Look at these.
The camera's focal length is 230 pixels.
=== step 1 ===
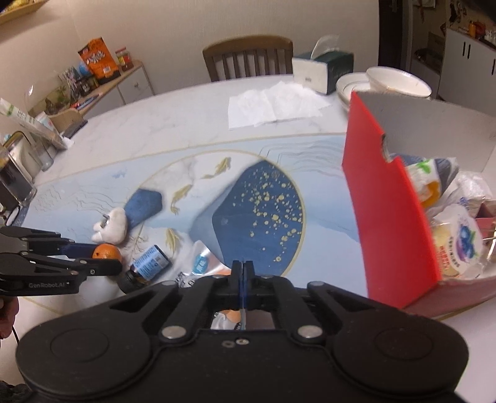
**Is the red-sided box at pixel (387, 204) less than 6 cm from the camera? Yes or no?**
No

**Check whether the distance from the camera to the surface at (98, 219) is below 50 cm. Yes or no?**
Yes

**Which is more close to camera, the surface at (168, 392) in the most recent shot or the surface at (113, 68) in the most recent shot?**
surface at (168, 392) in the most recent shot

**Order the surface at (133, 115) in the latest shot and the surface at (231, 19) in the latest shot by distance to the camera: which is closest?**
surface at (133, 115) in the latest shot

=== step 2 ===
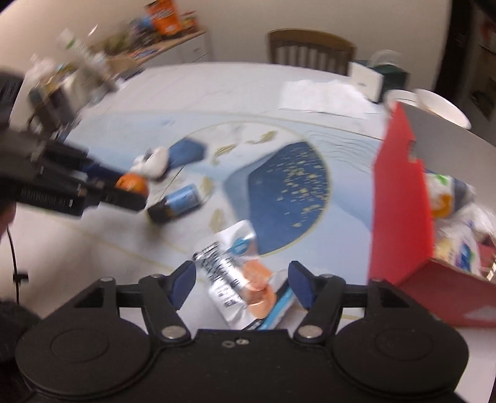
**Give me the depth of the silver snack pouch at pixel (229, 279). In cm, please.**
20.2

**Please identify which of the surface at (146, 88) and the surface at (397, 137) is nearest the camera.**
surface at (397, 137)

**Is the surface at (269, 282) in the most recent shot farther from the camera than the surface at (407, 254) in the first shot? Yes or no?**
Yes

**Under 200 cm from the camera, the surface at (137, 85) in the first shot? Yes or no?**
Yes

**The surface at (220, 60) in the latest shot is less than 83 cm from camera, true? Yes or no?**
No

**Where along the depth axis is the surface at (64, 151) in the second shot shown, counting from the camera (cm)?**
16.9

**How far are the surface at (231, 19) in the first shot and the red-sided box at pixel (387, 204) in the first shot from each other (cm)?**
117.5

